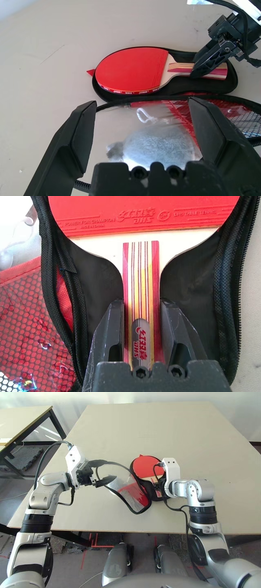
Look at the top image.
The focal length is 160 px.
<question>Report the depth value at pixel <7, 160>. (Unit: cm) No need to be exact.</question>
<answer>Pixel <7, 160> sits 27 cm from the camera.</answer>
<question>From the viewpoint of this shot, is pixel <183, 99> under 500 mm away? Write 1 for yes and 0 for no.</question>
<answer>1</answer>
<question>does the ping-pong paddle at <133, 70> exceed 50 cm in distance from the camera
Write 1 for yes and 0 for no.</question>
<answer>0</answer>
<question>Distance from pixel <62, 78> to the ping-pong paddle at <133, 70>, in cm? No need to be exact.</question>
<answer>Between the ping-pong paddle at <133, 70> and pixel <62, 78>, the distance is 17 cm.</answer>
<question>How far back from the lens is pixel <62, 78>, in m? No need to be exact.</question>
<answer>Pixel <62, 78> is at a depth of 0.38 m.</answer>
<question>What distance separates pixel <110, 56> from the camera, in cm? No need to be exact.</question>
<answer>Pixel <110, 56> lies at roughly 37 cm from the camera.</answer>
